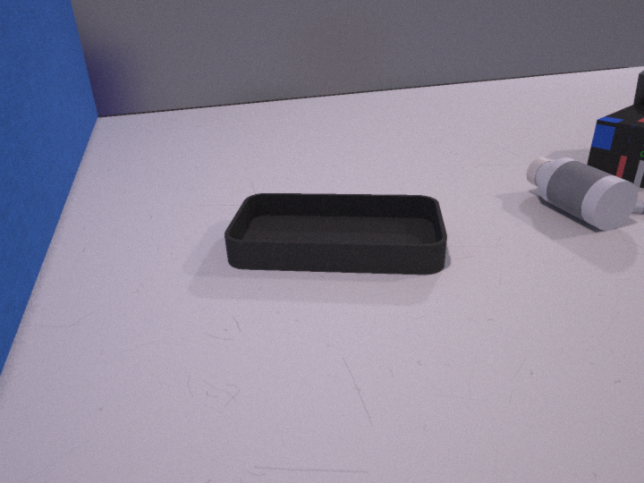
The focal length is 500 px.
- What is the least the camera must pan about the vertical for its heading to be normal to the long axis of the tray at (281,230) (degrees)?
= 6
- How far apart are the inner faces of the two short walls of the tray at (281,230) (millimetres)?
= 175
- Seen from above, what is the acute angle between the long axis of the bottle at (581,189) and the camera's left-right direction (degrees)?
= 71
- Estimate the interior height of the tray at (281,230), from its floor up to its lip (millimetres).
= 22
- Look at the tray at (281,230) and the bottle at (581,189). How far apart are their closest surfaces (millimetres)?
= 117
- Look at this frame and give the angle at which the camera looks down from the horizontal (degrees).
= 28
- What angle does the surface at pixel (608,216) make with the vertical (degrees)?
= 0
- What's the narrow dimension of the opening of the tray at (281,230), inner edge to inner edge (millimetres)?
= 96
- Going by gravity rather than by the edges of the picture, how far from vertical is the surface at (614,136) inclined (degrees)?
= 0
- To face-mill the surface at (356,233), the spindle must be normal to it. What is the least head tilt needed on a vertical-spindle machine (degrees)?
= 0
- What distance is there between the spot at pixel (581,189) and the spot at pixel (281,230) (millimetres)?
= 276
